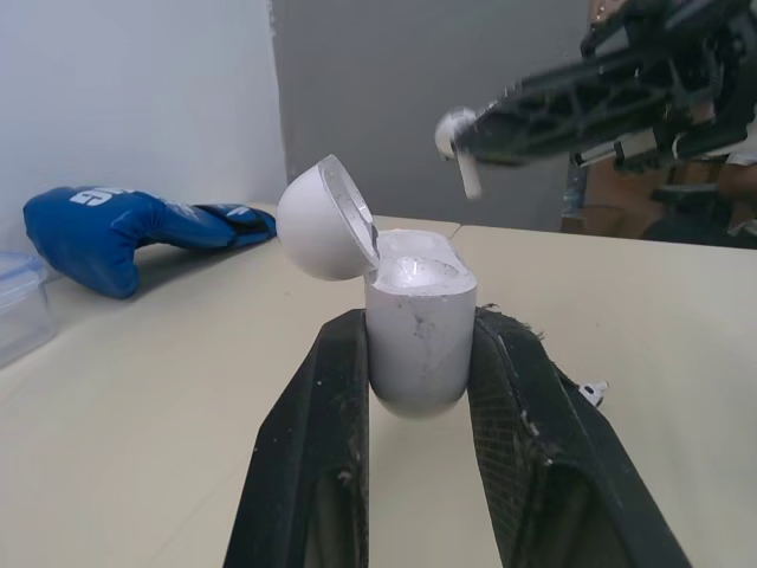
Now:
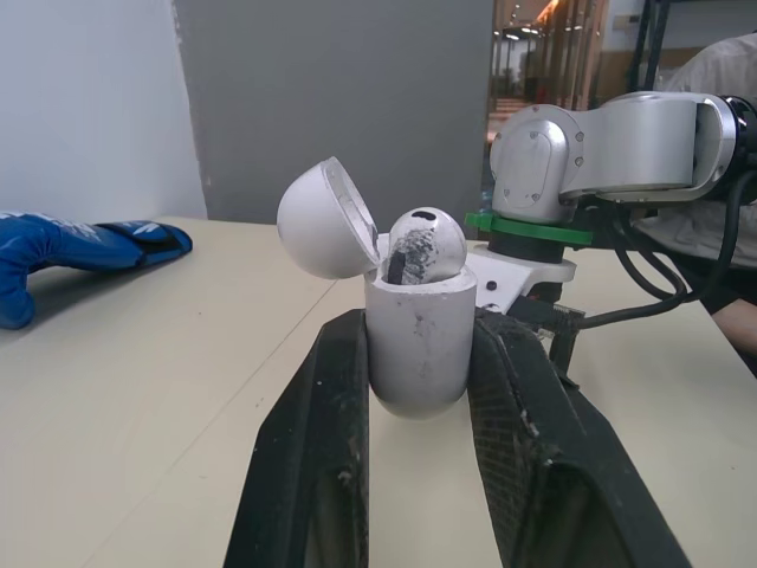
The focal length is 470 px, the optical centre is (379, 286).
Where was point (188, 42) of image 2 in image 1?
[281, 34]
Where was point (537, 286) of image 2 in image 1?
moved
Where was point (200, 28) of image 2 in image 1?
[293, 21]
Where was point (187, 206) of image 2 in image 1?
[271, 193]
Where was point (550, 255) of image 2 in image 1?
moved
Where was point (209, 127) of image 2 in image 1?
[297, 117]
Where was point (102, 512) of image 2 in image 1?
[203, 468]
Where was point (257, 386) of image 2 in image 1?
hidden
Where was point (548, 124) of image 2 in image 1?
moved
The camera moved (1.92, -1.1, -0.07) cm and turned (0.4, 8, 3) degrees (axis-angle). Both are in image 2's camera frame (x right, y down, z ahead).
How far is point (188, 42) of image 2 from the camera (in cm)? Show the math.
Match in image 1: (281, 34)
Lens distortion: small
Corrected for the turn = (281, 34) rotated by (-0.4, -8, -3) degrees = (197, 35)
Disparity in x = 197 - 188 = 9 px, too small to triangulate
Depth ≈ 82.3 cm
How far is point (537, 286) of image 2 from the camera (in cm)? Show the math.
Match in image 1: it moved, so can't triangulate
Depth ≈ 28.2 cm
